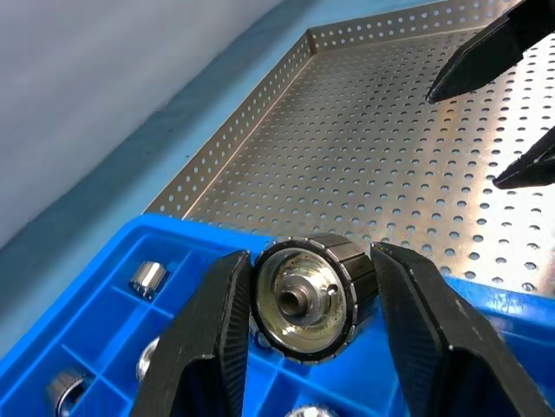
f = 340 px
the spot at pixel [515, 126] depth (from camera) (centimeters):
29
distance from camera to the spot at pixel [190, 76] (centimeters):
66
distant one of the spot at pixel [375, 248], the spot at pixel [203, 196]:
spot at pixel [203, 196]
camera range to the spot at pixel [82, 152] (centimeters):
53
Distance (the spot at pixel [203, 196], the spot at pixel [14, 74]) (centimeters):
30
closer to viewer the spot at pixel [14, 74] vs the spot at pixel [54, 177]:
spot at pixel [14, 74]
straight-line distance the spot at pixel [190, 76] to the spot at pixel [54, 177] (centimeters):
31
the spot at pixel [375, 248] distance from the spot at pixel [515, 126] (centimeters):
27
